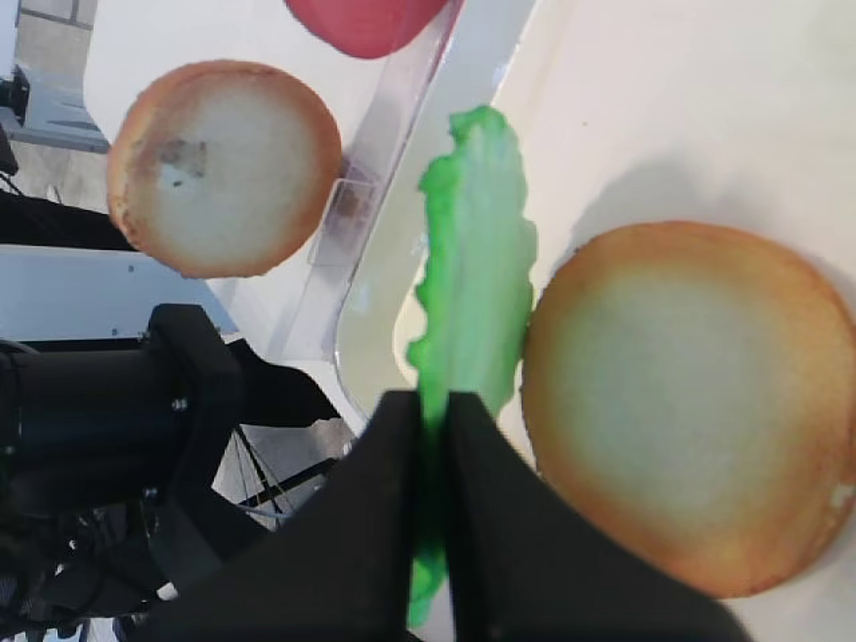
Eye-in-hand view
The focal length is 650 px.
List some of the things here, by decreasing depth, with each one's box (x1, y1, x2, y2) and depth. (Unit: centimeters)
- brown bread bun: [108, 60, 341, 278]; 26.1 cm
- white plastic tray: [338, 0, 856, 642]; 18.0 cm
- brown bread bun: [522, 222, 856, 598]; 17.3 cm

